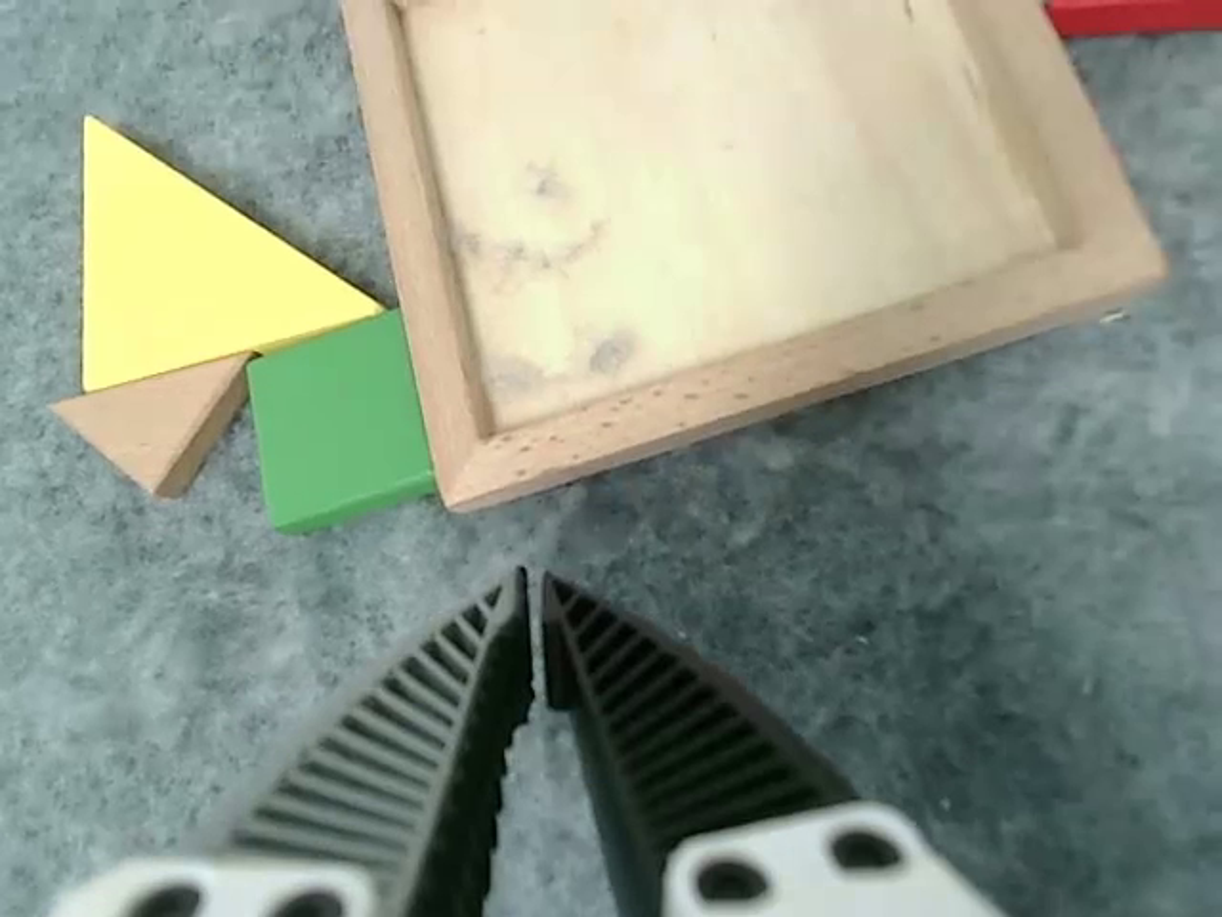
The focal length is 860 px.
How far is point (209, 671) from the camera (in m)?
0.164
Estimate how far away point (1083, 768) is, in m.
0.123
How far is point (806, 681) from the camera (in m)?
0.135
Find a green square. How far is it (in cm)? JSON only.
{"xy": [338, 423], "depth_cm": 15.9}
